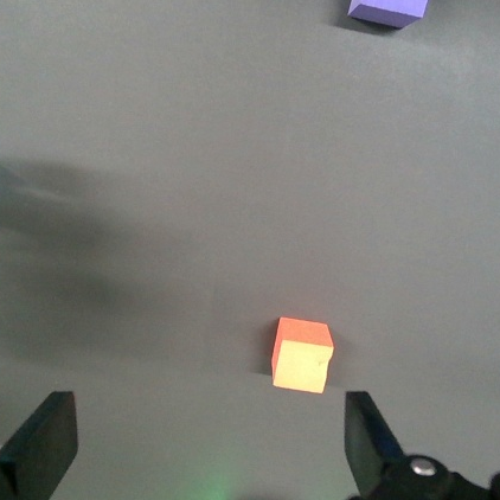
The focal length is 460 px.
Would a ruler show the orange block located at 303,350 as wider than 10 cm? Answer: no
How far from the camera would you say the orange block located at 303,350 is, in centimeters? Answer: 52.7 cm
